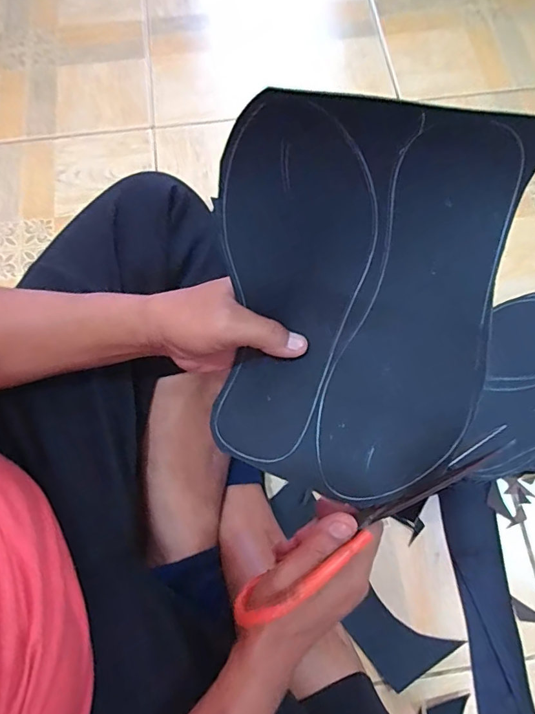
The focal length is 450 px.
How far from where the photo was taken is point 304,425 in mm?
325

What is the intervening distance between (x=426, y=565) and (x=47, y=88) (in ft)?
3.034

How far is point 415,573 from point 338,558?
10.90 inches

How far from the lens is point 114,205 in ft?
1.423

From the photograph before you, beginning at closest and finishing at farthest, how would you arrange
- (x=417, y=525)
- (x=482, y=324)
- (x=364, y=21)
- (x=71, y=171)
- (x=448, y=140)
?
(x=448, y=140) → (x=482, y=324) → (x=417, y=525) → (x=71, y=171) → (x=364, y=21)

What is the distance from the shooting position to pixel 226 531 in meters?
0.445

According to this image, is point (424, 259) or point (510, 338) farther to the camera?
point (510, 338)

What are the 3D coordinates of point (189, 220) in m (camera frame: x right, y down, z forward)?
(-0.072, -0.126, 0.433)

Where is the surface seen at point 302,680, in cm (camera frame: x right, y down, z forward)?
(3.0, 26.8, 35.3)

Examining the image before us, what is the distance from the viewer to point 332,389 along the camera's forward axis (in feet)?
1.060

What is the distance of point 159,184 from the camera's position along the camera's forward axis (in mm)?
432

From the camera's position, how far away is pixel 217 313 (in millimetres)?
309

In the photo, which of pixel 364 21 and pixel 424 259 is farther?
pixel 364 21

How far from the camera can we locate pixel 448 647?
44.9 centimetres

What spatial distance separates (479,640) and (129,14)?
43.03 inches

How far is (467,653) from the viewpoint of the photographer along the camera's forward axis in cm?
45.6

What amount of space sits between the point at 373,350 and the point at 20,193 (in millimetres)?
653

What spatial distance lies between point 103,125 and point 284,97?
632mm

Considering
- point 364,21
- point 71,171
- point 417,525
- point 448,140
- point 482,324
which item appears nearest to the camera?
point 448,140

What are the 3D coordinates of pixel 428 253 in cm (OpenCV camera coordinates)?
(10.4, -6.6, 28.9)

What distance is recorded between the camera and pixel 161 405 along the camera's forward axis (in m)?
0.429

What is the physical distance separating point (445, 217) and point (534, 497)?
16.01 inches

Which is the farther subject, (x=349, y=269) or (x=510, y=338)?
(x=510, y=338)
